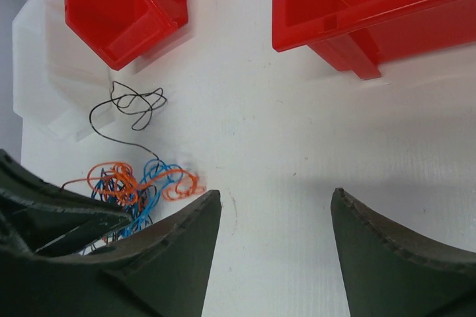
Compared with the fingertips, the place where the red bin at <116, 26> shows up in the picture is higher.
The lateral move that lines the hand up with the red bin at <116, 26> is 20cm to the left.
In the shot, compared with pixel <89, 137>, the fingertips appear lower.
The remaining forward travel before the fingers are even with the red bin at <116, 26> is 27cm.
